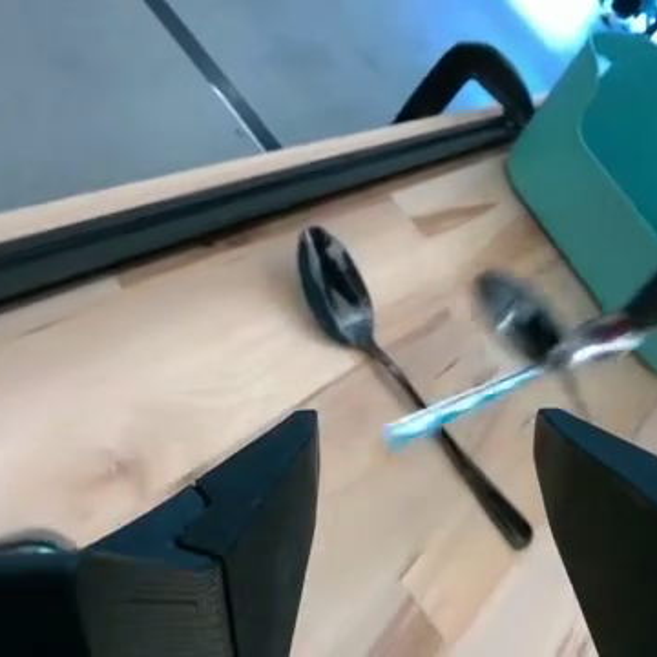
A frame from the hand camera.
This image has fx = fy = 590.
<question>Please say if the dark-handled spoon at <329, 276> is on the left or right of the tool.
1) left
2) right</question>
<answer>1) left</answer>
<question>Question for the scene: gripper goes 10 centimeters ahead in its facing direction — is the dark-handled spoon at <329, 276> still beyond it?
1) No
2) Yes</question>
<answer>2) Yes</answer>
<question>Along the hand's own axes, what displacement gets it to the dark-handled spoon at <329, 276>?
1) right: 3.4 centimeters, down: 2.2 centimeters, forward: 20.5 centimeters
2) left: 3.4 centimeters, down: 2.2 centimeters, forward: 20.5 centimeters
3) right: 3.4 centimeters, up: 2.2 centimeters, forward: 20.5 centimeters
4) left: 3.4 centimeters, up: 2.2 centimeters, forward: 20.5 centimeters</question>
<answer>2) left: 3.4 centimeters, down: 2.2 centimeters, forward: 20.5 centimeters</answer>
